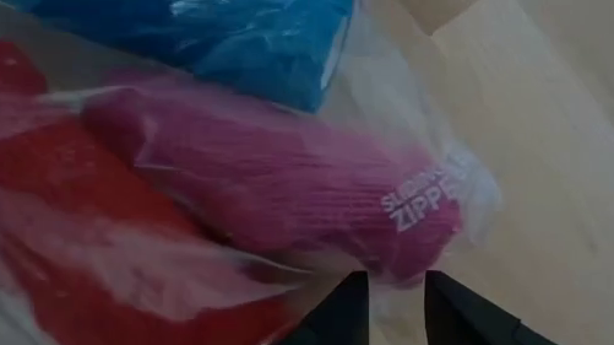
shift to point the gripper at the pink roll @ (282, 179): 3.2 centimetres left, then 2.7 centimetres up
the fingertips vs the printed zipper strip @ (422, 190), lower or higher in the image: lower
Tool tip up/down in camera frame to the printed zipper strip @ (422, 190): up
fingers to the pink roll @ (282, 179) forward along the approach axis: 1.2 centimetres
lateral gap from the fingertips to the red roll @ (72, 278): 9.0 centimetres left
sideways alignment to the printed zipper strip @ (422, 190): 0.7 centimetres right
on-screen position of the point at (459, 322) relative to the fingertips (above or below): below
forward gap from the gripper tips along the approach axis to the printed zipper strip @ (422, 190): 1.0 centimetres
